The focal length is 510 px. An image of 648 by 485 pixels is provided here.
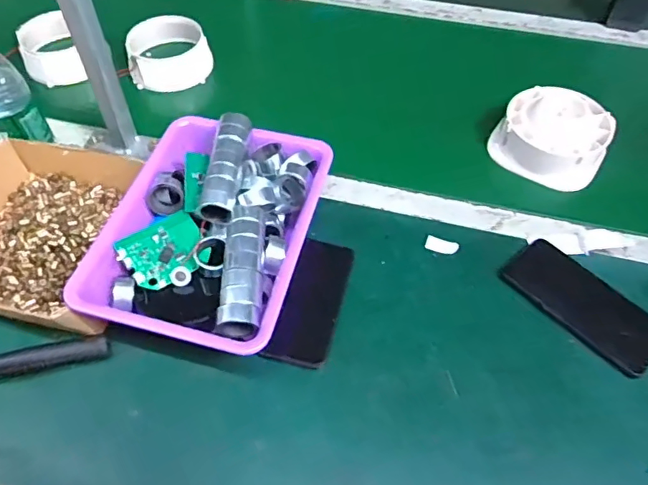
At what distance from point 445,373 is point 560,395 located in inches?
4.20

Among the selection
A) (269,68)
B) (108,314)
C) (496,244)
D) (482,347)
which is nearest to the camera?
(108,314)

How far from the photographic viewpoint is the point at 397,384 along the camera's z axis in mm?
500

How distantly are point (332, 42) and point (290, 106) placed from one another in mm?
152

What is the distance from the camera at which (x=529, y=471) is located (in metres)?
0.457

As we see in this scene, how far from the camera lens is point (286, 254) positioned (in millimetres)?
516

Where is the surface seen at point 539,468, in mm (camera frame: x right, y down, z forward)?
(190, 199, 457)

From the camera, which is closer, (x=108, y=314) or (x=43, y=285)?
(x=108, y=314)

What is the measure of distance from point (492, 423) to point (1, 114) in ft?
2.056

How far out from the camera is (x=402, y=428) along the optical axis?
0.483m

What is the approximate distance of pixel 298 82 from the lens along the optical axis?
1004mm

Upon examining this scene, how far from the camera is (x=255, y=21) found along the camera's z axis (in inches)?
37.49

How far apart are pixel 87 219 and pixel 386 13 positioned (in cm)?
61.7

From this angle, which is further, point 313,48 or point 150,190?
point 313,48

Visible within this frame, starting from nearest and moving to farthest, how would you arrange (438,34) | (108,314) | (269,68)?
(108,314) < (438,34) < (269,68)

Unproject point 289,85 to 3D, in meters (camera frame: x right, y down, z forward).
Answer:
(-0.069, -0.309, 1.008)

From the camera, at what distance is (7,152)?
0.605m

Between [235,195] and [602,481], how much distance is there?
1.406 ft

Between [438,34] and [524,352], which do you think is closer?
[524,352]

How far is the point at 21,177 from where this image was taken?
0.625 m

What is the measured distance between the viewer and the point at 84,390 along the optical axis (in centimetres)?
49.1

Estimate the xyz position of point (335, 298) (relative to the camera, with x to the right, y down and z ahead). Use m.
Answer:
(0.011, 0.059, 0.539)

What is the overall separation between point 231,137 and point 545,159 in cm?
38.7
